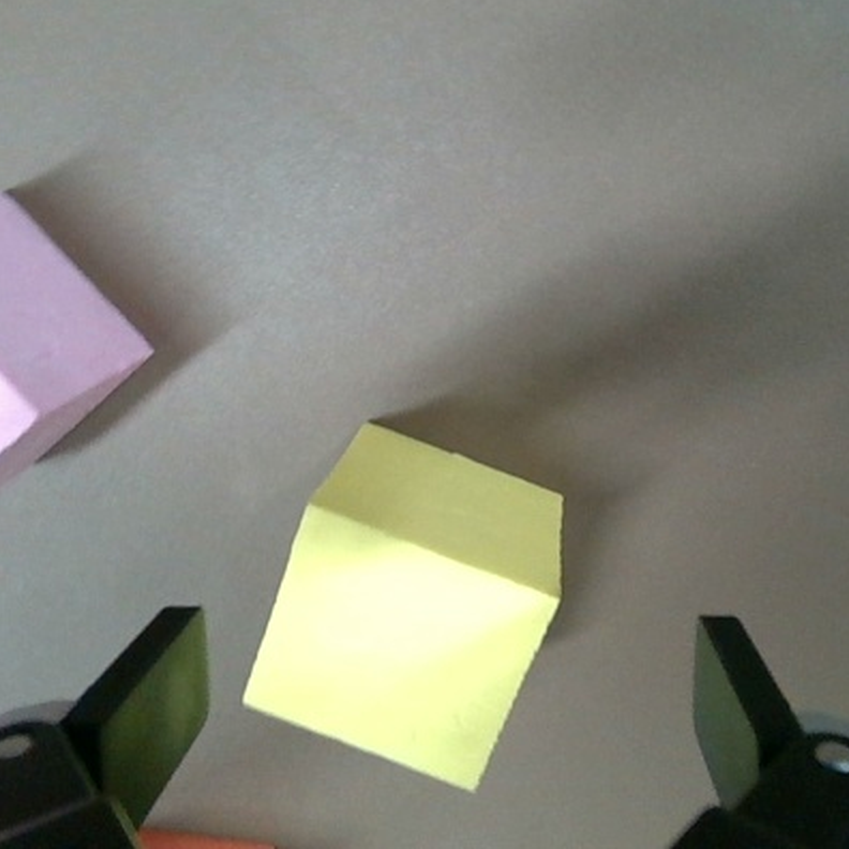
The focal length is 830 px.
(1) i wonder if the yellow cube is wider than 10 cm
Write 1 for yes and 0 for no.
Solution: 0
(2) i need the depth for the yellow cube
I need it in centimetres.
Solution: It's about 19.9 cm away.
